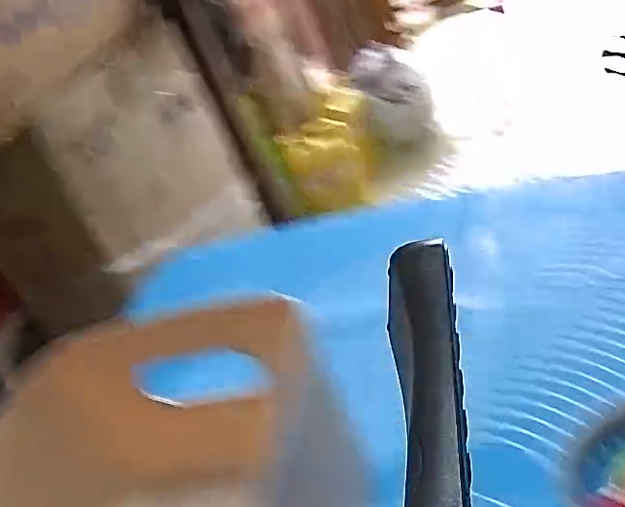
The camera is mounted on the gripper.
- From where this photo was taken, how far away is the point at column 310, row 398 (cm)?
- 33 cm.
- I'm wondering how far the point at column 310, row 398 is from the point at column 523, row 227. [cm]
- 28 cm.
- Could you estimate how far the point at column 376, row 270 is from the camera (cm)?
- 57 cm.
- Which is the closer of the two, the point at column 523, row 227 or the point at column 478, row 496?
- The point at column 478, row 496.
